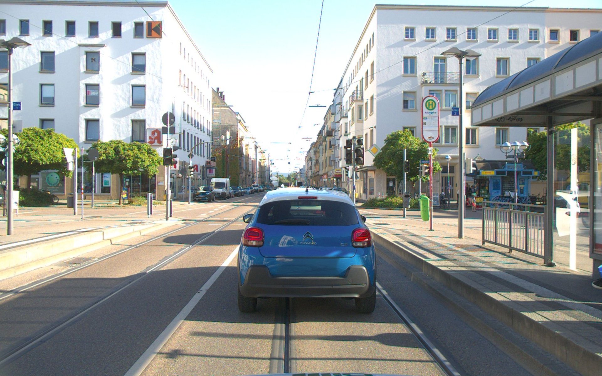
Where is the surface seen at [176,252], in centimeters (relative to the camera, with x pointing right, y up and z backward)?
(-302, -150, -1180)

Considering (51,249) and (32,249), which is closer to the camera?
(32,249)

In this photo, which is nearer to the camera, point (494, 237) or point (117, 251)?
point (494, 237)

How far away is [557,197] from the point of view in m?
8.41

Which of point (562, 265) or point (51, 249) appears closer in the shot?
point (562, 265)

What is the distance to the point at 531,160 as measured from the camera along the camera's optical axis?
40.1 meters

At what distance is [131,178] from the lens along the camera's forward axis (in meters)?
48.4

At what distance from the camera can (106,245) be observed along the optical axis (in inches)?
499

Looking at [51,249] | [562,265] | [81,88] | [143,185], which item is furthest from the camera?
[143,185]

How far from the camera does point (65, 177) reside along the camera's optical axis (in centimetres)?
4733

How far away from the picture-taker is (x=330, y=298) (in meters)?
5.81

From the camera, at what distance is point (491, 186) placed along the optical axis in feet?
127

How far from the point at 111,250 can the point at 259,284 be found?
755 centimetres

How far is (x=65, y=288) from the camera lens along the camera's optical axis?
7675 mm

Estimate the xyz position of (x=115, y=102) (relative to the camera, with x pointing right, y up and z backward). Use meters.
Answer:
(-17.93, 7.41, -47.65)

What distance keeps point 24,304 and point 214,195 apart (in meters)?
47.9

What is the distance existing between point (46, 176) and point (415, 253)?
155 ft

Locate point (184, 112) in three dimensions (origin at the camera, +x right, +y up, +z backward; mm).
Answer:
(-13488, 7697, -56113)

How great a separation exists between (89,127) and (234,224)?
110 ft

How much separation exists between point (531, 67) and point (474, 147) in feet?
143

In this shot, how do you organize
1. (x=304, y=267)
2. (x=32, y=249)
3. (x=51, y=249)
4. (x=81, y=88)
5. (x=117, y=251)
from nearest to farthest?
1. (x=304, y=267)
2. (x=32, y=249)
3. (x=51, y=249)
4. (x=117, y=251)
5. (x=81, y=88)

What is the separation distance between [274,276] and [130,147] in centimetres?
3556

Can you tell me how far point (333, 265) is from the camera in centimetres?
576
